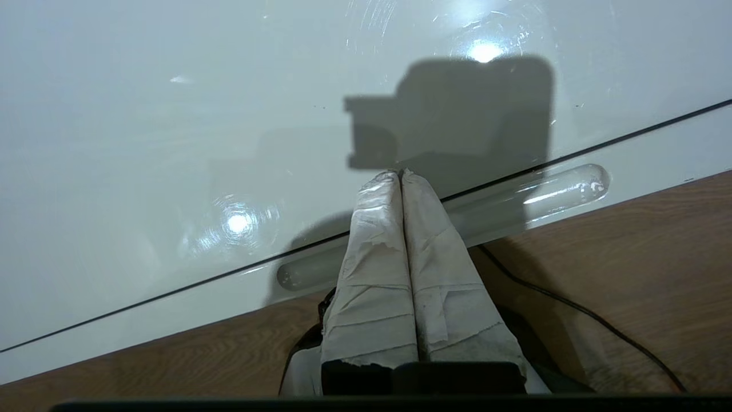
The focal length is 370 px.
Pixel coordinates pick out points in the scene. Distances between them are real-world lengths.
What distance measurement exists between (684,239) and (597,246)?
135 millimetres

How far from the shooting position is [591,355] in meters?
0.742

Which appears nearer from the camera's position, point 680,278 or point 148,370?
point 680,278

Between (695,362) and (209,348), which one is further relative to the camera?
(209,348)

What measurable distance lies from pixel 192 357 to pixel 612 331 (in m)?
1.015

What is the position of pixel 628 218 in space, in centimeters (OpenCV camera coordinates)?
(46.6, 1.9, 65.1)

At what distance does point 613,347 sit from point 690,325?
0.440 feet

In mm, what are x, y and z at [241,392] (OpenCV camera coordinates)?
(-341, 501, 998)

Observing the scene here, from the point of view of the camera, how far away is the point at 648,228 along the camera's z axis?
2.120 feet

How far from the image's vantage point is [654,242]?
650 millimetres

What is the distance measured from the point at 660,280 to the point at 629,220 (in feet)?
0.424

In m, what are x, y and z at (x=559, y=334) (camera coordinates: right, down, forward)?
(0.393, 0.259, 0.748)

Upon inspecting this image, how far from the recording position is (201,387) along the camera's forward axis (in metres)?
1.030

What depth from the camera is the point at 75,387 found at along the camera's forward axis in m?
1.160

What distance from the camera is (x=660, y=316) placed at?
0.682 meters

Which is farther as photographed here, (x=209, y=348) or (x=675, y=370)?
(x=209, y=348)

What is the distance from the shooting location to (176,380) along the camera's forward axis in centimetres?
104.5

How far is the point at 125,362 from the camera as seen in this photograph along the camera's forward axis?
107.4 centimetres

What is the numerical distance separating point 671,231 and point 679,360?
0.262 metres

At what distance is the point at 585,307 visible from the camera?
0.714 meters

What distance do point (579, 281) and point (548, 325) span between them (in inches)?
4.48
